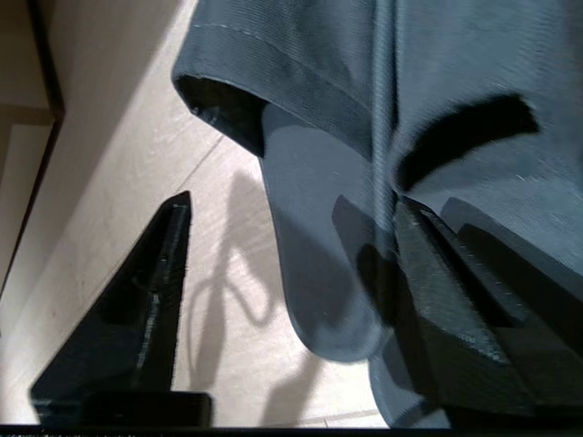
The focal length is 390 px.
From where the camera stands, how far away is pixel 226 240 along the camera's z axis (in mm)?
278

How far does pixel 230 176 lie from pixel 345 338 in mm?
141

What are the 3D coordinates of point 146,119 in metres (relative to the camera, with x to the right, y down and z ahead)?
(-0.133, -0.091, 0.350)

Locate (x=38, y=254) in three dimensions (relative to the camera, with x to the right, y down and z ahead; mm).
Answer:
(-490, 69, 722)

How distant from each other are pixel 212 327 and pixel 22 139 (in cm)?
47.5

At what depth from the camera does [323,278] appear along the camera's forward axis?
0.177 m

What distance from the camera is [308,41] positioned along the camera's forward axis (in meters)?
0.139

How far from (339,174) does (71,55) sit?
1.591ft

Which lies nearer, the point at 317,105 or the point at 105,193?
the point at 317,105

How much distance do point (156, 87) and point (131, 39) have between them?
0.071 meters

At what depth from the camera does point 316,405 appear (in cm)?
22.7

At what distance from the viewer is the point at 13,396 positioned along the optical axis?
1.001m

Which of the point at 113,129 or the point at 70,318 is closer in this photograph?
the point at 113,129

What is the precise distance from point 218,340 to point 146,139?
0.193 m

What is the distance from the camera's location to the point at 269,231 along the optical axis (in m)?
0.244

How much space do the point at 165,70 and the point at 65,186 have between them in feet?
1.111

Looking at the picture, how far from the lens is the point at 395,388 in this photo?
6.09 inches

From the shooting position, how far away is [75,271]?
0.555m

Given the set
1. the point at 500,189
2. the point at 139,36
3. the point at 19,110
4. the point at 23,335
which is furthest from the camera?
the point at 23,335

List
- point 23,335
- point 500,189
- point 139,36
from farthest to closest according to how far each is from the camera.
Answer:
point 23,335 → point 139,36 → point 500,189

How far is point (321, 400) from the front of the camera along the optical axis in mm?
224

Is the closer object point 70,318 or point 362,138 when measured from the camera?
point 362,138

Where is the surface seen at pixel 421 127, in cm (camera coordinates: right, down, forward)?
(4.0, -2.8, 12.4)
